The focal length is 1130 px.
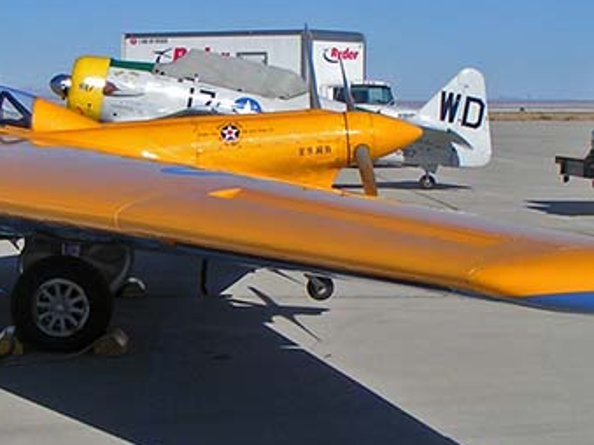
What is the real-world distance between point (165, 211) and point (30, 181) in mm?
1442

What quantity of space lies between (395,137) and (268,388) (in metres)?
3.51

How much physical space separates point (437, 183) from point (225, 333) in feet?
55.5

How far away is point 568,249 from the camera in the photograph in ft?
14.6

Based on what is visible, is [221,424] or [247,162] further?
[247,162]

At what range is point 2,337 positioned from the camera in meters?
7.70

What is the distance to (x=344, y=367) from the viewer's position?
296 inches

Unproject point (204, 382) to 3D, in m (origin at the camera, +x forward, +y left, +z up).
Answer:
(7.08, 0.58, -1.00)

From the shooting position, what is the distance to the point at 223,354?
785cm

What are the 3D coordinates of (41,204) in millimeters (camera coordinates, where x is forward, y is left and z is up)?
(6052, 1373, 99)

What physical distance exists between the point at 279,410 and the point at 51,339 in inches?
78.8

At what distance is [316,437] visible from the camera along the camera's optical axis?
19.4 feet

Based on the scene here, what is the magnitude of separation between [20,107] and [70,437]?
169 inches

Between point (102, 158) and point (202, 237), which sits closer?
point (202, 237)

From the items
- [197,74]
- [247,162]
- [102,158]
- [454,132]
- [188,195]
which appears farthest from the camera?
[454,132]

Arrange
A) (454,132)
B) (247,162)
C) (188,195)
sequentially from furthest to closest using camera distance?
(454,132) → (247,162) → (188,195)

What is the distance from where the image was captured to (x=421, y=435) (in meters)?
5.97

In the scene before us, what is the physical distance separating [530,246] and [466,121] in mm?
16537

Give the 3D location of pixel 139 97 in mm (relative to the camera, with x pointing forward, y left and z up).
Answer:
(15878, 2220, 1764)

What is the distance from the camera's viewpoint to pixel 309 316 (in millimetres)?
9296

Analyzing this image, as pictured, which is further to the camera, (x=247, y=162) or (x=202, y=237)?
(x=247, y=162)

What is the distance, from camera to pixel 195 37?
27.4 m

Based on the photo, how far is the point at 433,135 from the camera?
21.1 m
